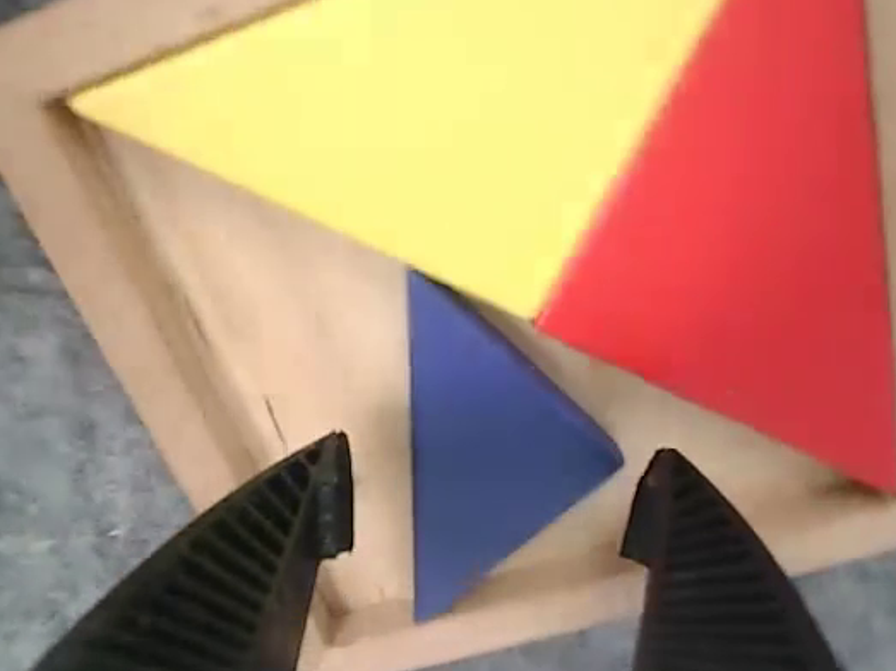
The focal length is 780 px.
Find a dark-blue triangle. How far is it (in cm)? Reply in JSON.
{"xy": [509, 454], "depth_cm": 13.4}
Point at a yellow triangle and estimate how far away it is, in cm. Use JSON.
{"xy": [449, 108], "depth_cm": 10.8}
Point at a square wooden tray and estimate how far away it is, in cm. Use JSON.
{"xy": [247, 326], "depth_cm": 13.1}
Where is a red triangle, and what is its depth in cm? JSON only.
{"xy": [727, 278], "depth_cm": 12.1}
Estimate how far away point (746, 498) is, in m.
0.15
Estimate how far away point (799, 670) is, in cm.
8.0
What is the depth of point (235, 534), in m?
0.10
